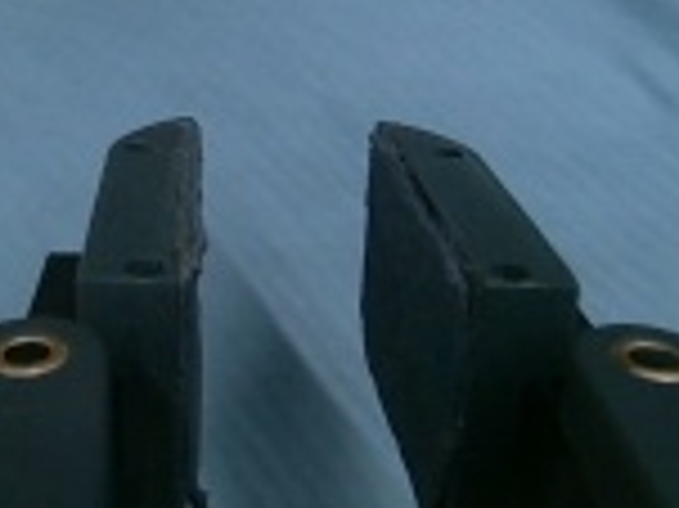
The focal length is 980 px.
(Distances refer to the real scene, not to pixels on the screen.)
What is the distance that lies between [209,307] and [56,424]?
66 millimetres

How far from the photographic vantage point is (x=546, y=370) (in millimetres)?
76

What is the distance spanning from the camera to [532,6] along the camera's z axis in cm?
15.6

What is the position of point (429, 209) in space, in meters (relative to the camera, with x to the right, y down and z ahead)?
(0.007, -0.004, 0.086)

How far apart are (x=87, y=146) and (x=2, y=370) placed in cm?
7.6

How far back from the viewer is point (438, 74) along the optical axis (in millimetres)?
148

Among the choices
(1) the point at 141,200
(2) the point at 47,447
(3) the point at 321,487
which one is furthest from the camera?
(3) the point at 321,487

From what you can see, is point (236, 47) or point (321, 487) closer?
point (321, 487)

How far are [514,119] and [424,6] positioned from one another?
0.024m

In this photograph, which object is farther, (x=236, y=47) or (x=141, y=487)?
(x=236, y=47)

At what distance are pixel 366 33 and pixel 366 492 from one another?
0.069 meters

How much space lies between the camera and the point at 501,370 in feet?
0.251

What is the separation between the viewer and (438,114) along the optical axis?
14.5 centimetres

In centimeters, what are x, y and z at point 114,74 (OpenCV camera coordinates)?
(-3.4, -2.7, 14.2)

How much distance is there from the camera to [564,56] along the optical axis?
0.152m

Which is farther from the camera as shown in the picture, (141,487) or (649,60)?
(649,60)

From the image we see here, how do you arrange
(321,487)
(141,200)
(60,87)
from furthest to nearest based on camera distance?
(60,87), (321,487), (141,200)

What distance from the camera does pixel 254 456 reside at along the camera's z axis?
0.120 m

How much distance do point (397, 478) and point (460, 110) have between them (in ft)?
0.180

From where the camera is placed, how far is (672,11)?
0.518 ft

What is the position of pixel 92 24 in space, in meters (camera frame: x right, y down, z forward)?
(-0.038, -0.035, 0.146)

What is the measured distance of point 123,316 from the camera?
0.235 feet
